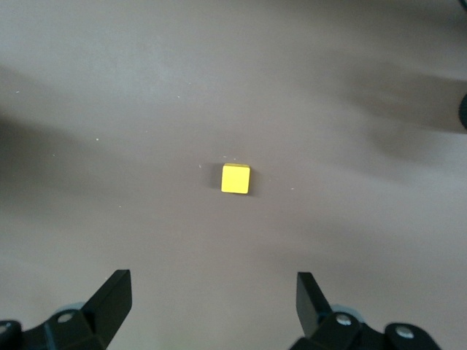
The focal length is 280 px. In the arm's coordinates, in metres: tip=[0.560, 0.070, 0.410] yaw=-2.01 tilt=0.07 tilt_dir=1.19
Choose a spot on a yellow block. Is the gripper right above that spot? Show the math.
Yellow block: pixel (236, 174)
Where the gripper would land: (240, 184)
Offset right in the image ≈ -0.009 m
Offset up in the image ≈ 0.018 m
Image right, in the arm's axes = (cos(yaw), sin(yaw)) = (cos(-2.01), sin(-2.01)) = (-0.425, -0.905)
Image up, in the arm's axes = (-sin(yaw), cos(yaw)) = (0.905, -0.425)
Move = offset right × image right + offset up × image up = -0.009 × (-0.425, -0.905) + 0.018 × (0.905, -0.425) = (0.020, 0.000) m
Target = tip + move = (0.560, 0.070) + (0.020, 0.000) = (0.580, 0.070) m
Distance to move = √(0.020² + 0.000²) = 0.02000 m
Lined up (within 0.02 m)? 0.02000 ≥ 0.02, so no
